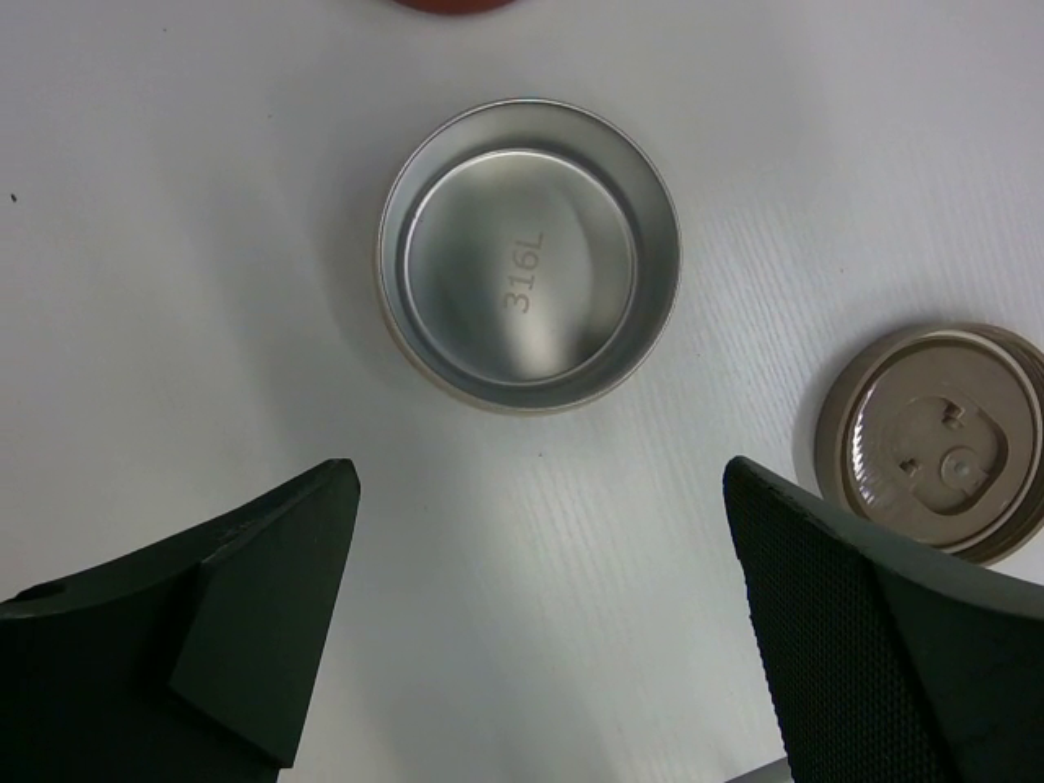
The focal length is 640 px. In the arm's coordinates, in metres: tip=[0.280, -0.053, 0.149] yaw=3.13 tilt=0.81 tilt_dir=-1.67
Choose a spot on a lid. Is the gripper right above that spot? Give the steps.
Lid: pixel (930, 433)
Where the gripper would land: (512, 417)
Offset right in the image ≈ 0.196 m
Offset up in the image ≈ -0.011 m
Image right, in the arm's axes = (cos(yaw), sin(yaw)) = (cos(3.13), sin(3.13)) = (-1.000, 0.012)
Image up, in the arm's axes = (-sin(yaw), cos(yaw)) = (-0.012, -1.000)
Move = offset right * image right + offset up * image up = 0.196 * (-1.000, 0.012) + (-0.011) * (-0.012, -1.000) = (-0.196, 0.013) m
Goal = tip + move = (0.280, -0.053) + (-0.196, 0.013) = (0.084, -0.040) m
Distance to move = sqrt((-0.196)^2 + 0.013^2) = 0.196 m
Lined up (within 0.02 m)? 0.196 >= 0.02, so no
